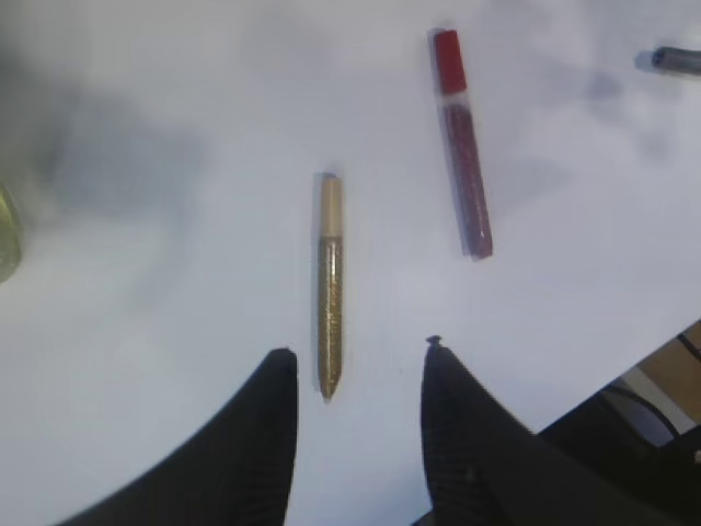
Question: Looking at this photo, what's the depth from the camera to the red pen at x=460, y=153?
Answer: It's 30.4 centimetres away.

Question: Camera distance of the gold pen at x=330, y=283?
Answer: Estimated at 30.1 centimetres.

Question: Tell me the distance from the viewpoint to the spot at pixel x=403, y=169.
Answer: Depth: 30.8 centimetres.

